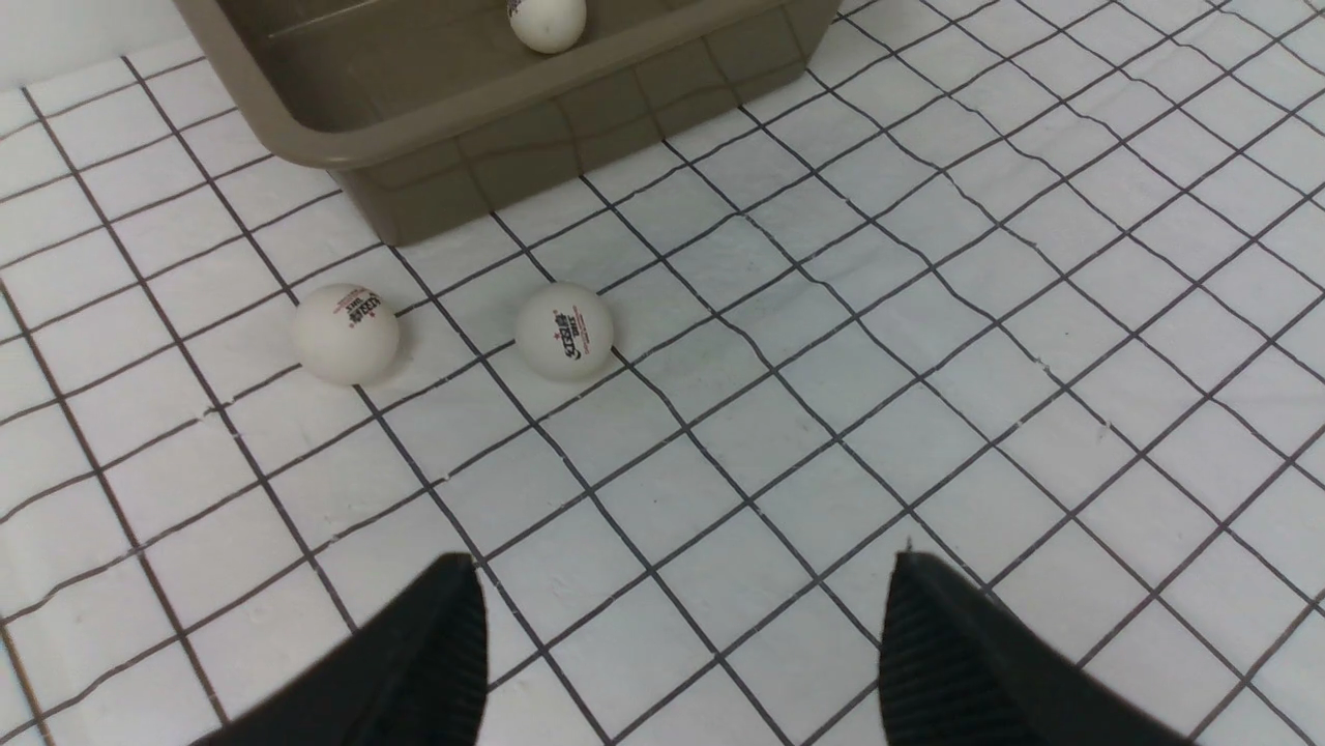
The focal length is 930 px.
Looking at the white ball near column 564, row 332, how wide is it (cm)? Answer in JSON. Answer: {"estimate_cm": 3.9}
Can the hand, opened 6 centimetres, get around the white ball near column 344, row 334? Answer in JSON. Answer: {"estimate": true}
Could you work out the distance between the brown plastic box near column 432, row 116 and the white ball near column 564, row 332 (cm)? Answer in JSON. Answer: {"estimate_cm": 9.3}
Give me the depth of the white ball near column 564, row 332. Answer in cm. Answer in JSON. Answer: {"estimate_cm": 36.3}
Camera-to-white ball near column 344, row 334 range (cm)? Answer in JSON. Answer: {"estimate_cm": 35.7}
